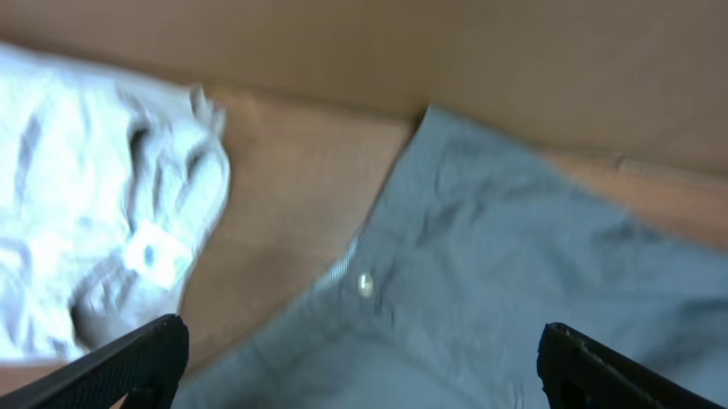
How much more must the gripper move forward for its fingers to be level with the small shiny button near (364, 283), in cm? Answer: 22.8
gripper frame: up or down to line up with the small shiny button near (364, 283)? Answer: down
